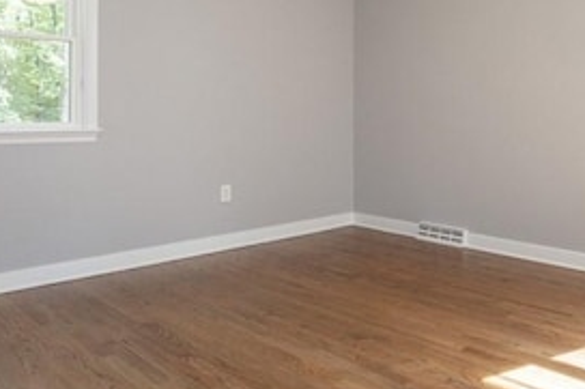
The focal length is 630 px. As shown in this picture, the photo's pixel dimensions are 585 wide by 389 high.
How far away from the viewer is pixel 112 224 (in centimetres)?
471

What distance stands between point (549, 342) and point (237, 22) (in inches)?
133

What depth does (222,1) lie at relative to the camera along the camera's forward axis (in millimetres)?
4957

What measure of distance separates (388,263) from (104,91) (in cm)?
228

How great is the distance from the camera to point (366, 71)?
571 cm

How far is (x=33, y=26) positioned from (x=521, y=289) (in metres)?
3.48

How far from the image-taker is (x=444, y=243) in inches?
200

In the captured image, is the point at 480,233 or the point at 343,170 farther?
the point at 343,170

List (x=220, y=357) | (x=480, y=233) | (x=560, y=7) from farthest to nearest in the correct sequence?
(x=480, y=233)
(x=560, y=7)
(x=220, y=357)

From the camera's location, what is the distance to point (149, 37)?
15.3ft

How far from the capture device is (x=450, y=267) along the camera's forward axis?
4.42 metres

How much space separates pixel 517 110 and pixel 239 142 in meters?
2.21

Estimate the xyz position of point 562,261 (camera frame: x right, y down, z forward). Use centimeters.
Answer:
(189, 48, 429)

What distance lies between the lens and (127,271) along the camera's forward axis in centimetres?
468

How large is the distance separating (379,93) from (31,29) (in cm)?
275

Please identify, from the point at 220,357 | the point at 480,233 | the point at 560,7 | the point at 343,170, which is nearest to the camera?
the point at 220,357

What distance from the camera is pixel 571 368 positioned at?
2.69m

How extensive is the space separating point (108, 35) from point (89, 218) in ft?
4.01

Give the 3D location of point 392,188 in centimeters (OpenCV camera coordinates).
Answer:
(90, -6, 560)

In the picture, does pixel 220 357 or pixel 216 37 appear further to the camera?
pixel 216 37

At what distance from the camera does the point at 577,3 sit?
3940 millimetres

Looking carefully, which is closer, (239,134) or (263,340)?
(263,340)

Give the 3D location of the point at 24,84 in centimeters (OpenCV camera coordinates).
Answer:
(-164, -72, 432)
